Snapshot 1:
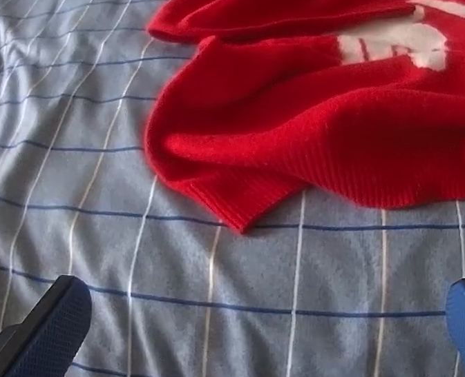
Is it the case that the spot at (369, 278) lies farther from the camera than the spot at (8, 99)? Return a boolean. false
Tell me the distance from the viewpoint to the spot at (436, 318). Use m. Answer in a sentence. The depth of the spot at (436, 318) is 0.213 m.
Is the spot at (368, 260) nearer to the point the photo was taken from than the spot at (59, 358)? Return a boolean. false
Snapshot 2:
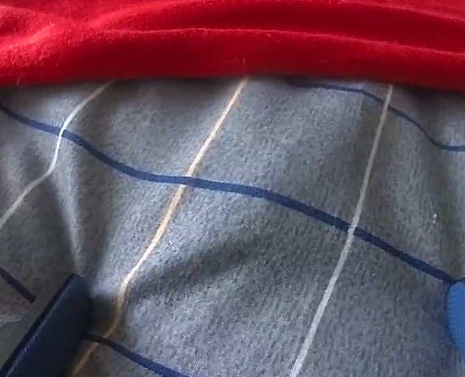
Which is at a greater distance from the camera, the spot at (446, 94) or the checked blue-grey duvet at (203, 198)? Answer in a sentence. When the spot at (446, 94) and the checked blue-grey duvet at (203, 198) are compared by camera distance, the farther is the spot at (446, 94).
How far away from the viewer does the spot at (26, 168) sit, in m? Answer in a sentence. The range from the camera to the spot at (26, 168) is 0.115 m.
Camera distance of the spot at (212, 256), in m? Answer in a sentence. The camera is separated from the spot at (212, 256) by 0.099 m.
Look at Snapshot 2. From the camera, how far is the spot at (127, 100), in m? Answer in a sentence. The estimated depth of the spot at (127, 100) from the camera is 0.135 m.
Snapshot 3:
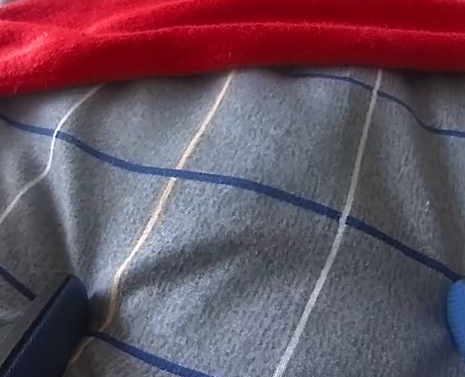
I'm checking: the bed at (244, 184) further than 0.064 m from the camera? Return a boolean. true
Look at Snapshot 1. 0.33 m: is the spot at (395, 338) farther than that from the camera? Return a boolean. false
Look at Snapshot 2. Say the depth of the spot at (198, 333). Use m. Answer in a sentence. The depth at the spot at (198, 333) is 0.087 m.
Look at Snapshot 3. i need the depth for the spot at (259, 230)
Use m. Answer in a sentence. From the lens, the spot at (259, 230) is about 0.100 m away.
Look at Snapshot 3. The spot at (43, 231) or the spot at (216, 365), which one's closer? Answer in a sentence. The spot at (216, 365) and the spot at (43, 231) differ in depth, and the closer of them is the spot at (216, 365).
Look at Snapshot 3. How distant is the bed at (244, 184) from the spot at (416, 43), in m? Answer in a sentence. Measured in 3D, the distance from the spot at (416, 43) to the bed at (244, 184) is 0.090 m.
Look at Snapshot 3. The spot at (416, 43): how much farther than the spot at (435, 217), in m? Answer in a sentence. Behind the spot at (435, 217), at a greater camera distance, sits the spot at (416, 43), by 0.041 m.
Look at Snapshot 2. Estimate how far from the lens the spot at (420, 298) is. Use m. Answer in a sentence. The distance from the camera to the spot at (420, 298) is 0.093 m.
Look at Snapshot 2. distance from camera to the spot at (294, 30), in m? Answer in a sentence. The spot at (294, 30) appears at a camera distance of 0.155 m.
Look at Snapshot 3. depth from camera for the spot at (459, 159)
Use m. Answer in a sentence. The distance from the camera to the spot at (459, 159) is 0.114 m.
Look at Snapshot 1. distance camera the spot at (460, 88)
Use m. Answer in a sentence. Measured from the camera, the spot at (460, 88) is 0.273 m away.
